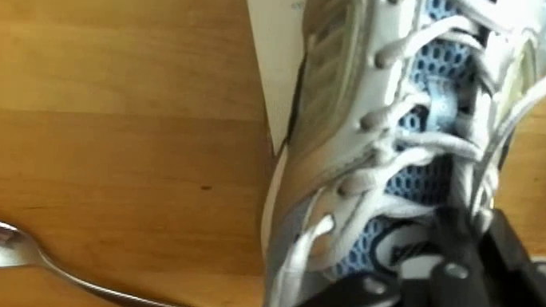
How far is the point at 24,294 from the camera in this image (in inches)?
16.47

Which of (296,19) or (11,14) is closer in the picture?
(296,19)

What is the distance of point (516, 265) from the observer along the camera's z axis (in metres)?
0.125

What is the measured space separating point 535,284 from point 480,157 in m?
0.044

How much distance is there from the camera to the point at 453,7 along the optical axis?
14.0cm

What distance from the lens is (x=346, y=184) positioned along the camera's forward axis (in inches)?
6.01

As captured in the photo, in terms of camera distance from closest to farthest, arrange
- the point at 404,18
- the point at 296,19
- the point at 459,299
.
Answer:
the point at 459,299 < the point at 404,18 < the point at 296,19

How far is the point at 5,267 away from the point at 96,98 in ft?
0.487

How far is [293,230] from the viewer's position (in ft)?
0.547

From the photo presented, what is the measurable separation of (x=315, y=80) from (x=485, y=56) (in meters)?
0.046

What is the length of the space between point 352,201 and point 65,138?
24.0 cm

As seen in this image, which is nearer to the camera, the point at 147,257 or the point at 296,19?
the point at 296,19

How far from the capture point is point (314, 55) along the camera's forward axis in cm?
16.3

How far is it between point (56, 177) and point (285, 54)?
0.178 m

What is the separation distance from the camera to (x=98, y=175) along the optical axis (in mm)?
361

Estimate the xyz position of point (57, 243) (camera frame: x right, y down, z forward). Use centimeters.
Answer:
(-13.4, 5.8, 39.2)

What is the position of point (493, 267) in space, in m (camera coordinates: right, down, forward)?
(0.053, 0.027, 0.133)

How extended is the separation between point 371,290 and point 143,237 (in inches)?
11.25

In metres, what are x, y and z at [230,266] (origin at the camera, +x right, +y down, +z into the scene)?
(-0.027, 0.074, 0.385)

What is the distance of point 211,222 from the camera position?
1.206ft

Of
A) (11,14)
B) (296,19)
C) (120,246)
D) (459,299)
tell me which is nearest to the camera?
(459,299)

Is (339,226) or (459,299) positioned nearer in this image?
(459,299)

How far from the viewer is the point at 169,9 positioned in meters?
0.303
